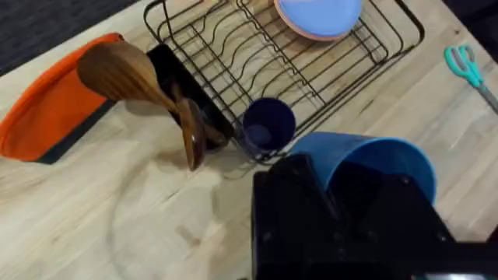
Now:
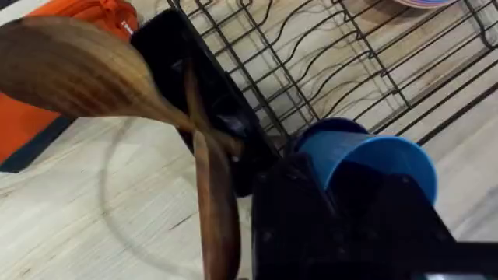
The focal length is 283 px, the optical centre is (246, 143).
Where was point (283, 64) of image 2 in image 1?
[237, 80]
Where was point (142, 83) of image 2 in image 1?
[151, 79]
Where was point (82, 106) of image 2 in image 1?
[116, 93]
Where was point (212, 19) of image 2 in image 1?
[185, 55]
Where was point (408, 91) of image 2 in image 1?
[325, 95]
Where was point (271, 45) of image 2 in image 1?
[227, 68]
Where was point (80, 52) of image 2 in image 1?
[121, 61]
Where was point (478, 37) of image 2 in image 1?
[367, 57]
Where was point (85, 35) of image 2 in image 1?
[126, 51]
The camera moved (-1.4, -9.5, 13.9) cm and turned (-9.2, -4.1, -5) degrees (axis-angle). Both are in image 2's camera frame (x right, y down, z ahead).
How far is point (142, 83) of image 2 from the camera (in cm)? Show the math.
In image 1: (151, 79)
Lens distortion: small
Without the rotation = (151, 79) rotated by (9.2, 4.1, 5) degrees = (177, 23)
Parallax in y = 23 - 83 = -60 px
Pixels from centre = 23 - 143 = -120 px
Depth = (focal length * move down - pixels from centre * move ahead) / parallax = (283 * (-9.5) - (-120) * 13.9) / (-60) = (-2688.5 - (-1668)) / (-60) = -1020.5 / (-60) = 17.0 cm
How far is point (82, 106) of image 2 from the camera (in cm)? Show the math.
In image 1: (116, 93)
Lens distortion: small
Without the rotation = (116, 93) rotated by (9.2, 4.1, 5) degrees = (141, 36)
Parallax in y = 36 - 106 = -70 px
Pixels from centre = 36 - 143 = -107 px
Depth = (focal length * move down - pixels from centre * move ahead) / parallax = (283 * (-9.5) - (-107) * 13.9) / (-70) = (-2688.5 - (-1487.3)) / (-70) = -1201.2 / (-70) = 17.2 cm
